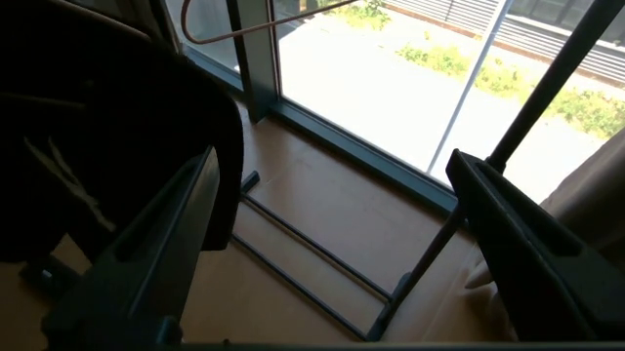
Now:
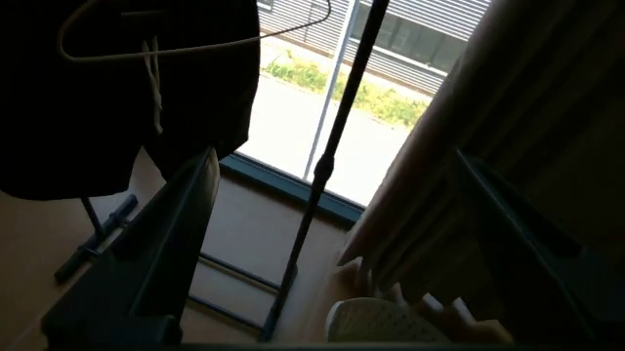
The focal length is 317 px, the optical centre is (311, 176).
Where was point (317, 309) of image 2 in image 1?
[432, 331]
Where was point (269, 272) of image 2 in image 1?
[380, 277]
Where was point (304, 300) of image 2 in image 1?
[417, 317]
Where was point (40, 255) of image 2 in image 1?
hidden
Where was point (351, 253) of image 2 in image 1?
[483, 275]
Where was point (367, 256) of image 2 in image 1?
[505, 283]
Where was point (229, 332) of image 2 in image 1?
[331, 332]
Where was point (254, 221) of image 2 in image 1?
[369, 218]
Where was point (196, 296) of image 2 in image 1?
[303, 287]
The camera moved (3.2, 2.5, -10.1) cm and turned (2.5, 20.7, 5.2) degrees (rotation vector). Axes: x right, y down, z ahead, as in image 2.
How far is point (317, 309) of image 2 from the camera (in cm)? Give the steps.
In image 1: (432, 331)
Lens distortion: small
Without the rotation = (432, 331) rotated by (-2.5, -20.7, -5.2) degrees = (327, 330)
Parallax in y = 330 - 309 = 21 px
Pixels from centre = 330 - 176 = 154 px
Depth = (focal length * move down - pixels from centre * move ahead) / parallax = (317 * 2.5 - 154 * (-10.1)) / 21 = (792.5 - (-1555.4)) / 21 = 2347.9 / 21 = 111.8 cm
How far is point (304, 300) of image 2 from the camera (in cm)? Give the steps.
In image 1: (417, 317)
Lens distortion: small
Without the rotation = (417, 317) rotated by (-2.5, -20.7, -5.2) degrees = (312, 320)
Parallax in y = 320 - 300 = 20 px
Pixels from centre = 320 - 176 = 144 px
Depth = (focal length * move down - pixels from centre * move ahead) / parallax = (317 * 2.5 - 144 * (-10.1)) / 20 = (792.5 - (-1454.4)) / 20 = 2246.9 / 20 = 112.3 cm
